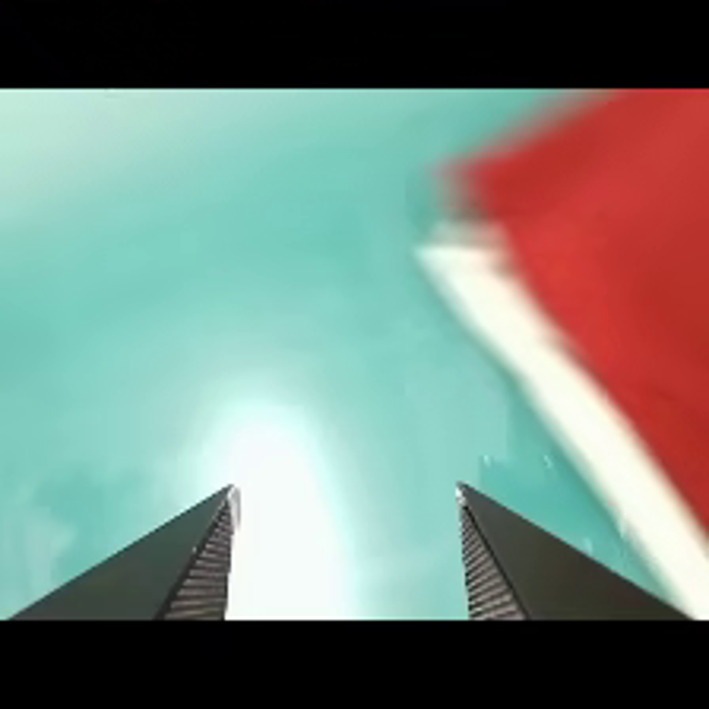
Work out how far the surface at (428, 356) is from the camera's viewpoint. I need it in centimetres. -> 41.1 centimetres.
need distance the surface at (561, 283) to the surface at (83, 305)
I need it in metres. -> 0.279 metres.
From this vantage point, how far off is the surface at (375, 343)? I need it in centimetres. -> 41.9 centimetres.
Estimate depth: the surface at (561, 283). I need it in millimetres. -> 395 millimetres.
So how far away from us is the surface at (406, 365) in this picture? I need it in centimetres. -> 41.3 centimetres.
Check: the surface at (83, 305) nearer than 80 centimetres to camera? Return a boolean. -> True
